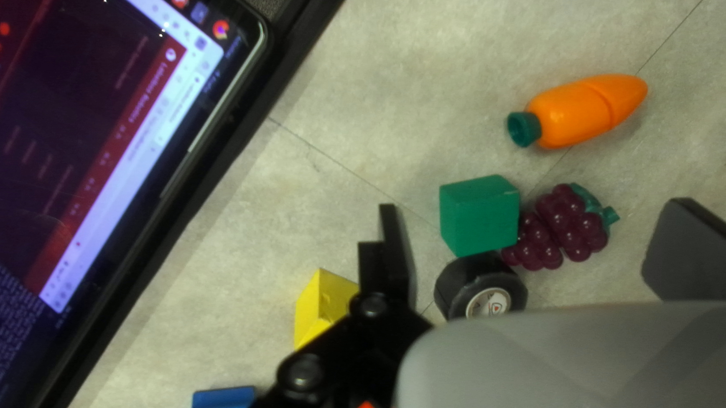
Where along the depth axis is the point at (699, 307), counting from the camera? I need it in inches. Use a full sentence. The point at (699, 307) is at a depth of 3.2in.
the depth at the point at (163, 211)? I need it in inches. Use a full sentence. The point at (163, 211) has a depth from the camera of 8.8in.
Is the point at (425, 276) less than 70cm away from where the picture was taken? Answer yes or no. Yes.
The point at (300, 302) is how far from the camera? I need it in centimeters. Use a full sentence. In this image, the depth of the point at (300, 302) is roughly 28.5cm.
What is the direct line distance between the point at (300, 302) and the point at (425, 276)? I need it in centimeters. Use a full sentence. Measured in 3D, the distance from the point at (300, 302) to the point at (425, 276) is 8.7cm.
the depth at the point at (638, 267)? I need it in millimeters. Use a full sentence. Seen from the camera, the point at (638, 267) lies at a depth of 356mm.
